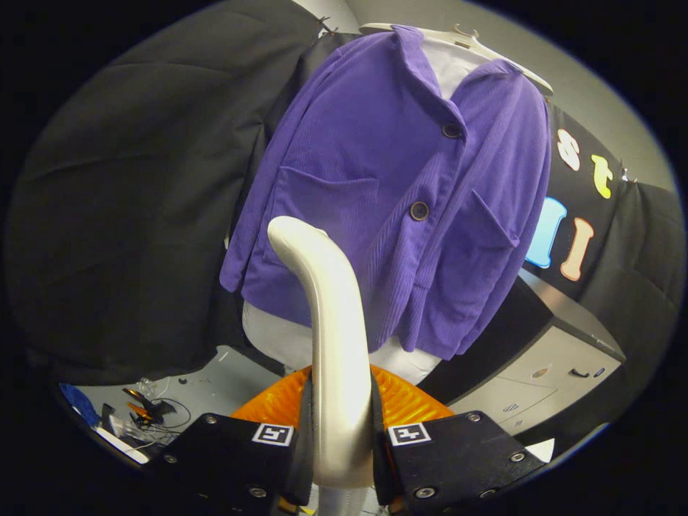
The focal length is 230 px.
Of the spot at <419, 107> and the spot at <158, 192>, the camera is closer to the spot at <419, 107>.
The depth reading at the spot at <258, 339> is 39.4 centimeters.
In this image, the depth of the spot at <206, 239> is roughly 75.8 centimeters.
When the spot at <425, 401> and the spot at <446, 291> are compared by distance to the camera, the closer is the spot at <425, 401>.
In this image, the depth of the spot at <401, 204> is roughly 25.2 centimeters.
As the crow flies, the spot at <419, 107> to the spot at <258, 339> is 49.1 centimeters.
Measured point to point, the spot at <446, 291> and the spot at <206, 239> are 80.9 centimeters apart.
